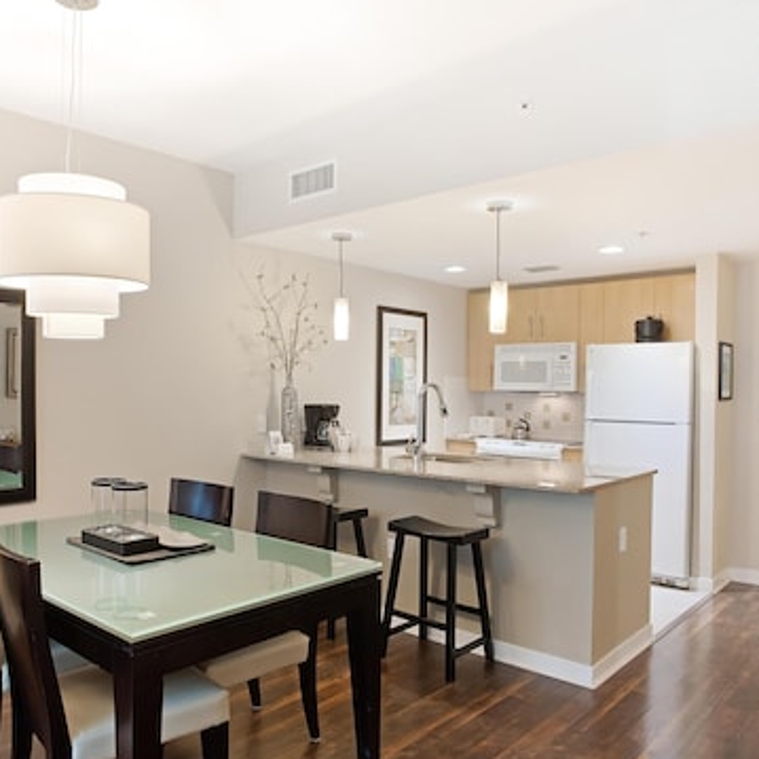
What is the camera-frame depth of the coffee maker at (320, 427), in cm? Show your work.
Edges: (321, 403), (321, 446)
Actual span across the line of sight ≈ 28.9 cm
Span in the image = 446 - 403 = 43 px
Focal length ≈ 730 px
Distance = focal length · actual span / span in the image = 730 · 28.9 / 43 = 490.6 cm
